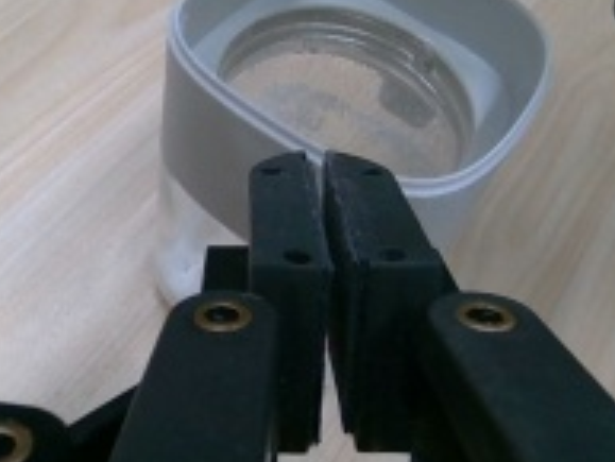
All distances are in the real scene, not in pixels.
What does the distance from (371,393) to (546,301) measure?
0.601 ft

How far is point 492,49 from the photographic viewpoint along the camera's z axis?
0.558 feet

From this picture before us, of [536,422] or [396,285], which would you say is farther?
[396,285]

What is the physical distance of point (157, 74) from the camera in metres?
0.269

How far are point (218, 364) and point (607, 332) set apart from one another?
0.211 meters

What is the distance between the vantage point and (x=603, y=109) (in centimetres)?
31.1

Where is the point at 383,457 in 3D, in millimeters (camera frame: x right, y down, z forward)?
(22, 66, 205)

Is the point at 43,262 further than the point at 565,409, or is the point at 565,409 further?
the point at 43,262

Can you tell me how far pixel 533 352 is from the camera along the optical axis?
0.067 meters

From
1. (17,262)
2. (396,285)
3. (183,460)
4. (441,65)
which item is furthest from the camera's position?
(17,262)

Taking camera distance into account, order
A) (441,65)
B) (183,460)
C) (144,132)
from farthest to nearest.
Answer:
(144,132)
(441,65)
(183,460)

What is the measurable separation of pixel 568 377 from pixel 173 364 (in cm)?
3.6

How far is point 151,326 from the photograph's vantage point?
211 millimetres

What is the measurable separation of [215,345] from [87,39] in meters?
0.234

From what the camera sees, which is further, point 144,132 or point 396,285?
point 144,132

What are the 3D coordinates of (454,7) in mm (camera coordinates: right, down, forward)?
(36, -55, 172)

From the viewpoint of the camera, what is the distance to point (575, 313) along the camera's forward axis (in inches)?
9.71

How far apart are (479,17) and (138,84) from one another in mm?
143

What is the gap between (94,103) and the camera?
25.4 centimetres

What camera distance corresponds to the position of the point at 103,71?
0.264 meters

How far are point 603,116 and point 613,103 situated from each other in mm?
11

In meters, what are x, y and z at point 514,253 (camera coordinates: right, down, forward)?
(0.075, 0.008, 0.256)

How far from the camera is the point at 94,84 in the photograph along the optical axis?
260mm
